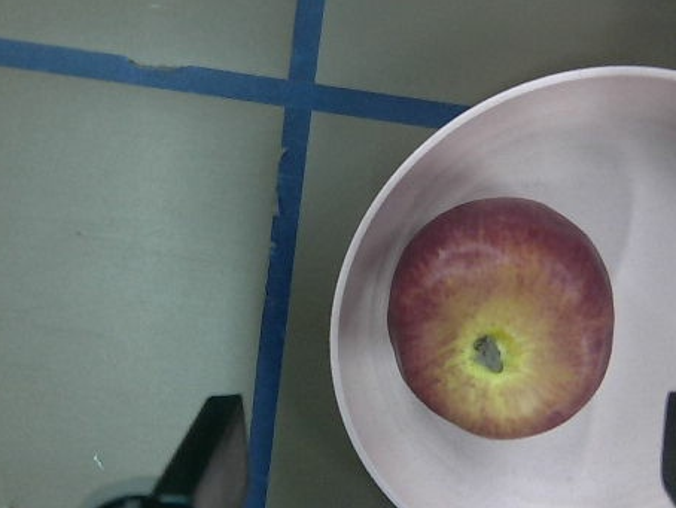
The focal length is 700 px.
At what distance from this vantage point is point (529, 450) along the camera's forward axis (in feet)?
0.914

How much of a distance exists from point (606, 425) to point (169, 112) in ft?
0.686

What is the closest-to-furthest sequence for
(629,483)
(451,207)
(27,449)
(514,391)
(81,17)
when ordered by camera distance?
(514,391) < (451,207) < (81,17) < (629,483) < (27,449)

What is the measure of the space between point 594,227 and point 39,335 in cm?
21.9

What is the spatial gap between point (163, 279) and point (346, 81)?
103mm

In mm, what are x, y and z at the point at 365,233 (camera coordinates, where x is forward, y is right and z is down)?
(236, 9, -7)

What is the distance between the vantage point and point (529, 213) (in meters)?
0.214

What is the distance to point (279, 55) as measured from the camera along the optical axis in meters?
0.251

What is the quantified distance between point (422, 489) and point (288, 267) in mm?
101

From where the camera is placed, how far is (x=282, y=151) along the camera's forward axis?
260 mm

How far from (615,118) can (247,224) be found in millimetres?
139

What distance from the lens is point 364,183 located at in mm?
261

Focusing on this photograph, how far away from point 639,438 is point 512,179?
0.397 feet

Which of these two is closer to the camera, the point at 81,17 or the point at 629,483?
the point at 81,17

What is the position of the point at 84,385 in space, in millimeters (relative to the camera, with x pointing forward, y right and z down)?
(290, -101, 52)

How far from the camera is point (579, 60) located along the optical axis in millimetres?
243

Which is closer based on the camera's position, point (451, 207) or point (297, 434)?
point (451, 207)

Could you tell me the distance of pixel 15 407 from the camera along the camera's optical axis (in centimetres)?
29.5

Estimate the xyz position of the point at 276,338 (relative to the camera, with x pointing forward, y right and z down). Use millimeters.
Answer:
(279, -24, 33)

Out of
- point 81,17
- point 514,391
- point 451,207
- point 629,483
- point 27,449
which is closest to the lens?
point 514,391

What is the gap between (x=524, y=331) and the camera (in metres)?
0.195

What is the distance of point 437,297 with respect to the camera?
0.656 ft

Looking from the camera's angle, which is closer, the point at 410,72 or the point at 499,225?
the point at 499,225
